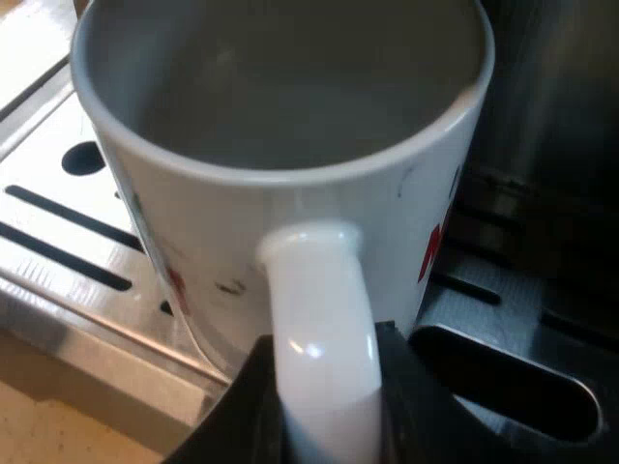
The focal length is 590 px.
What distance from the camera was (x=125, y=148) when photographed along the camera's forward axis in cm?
10.5

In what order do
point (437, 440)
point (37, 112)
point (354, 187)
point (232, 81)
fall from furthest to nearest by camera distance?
point (37, 112) > point (232, 81) > point (354, 187) > point (437, 440)

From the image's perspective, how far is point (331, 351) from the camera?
0.09 meters

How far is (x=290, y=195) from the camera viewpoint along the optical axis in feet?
0.33

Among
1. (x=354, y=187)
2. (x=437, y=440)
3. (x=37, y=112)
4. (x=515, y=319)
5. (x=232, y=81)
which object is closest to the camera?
(x=437, y=440)

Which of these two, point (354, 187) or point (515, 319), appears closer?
point (354, 187)

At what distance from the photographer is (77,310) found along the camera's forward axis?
0.20 m

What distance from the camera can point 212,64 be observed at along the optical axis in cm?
16.3

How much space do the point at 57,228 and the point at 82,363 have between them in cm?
5.4

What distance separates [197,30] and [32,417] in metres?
0.15

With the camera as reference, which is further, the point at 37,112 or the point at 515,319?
the point at 37,112

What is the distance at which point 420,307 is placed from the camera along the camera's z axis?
0.654 ft

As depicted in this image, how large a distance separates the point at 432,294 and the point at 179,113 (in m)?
0.10

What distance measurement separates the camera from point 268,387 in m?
0.09

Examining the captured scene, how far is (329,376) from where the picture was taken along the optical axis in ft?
0.29

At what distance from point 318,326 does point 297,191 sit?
0.02 metres

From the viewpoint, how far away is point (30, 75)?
0.905 ft

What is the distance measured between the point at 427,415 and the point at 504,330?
0.13 m

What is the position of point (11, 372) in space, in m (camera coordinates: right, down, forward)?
(-0.109, 0.046, 0.211)

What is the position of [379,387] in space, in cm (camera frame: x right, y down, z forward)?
(0.9, 2.2, 8.8)

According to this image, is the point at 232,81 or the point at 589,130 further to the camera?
the point at 589,130

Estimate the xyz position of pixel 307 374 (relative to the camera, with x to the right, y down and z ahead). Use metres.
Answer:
(-0.002, 0.020, 0.088)

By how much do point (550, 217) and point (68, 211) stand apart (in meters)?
0.18
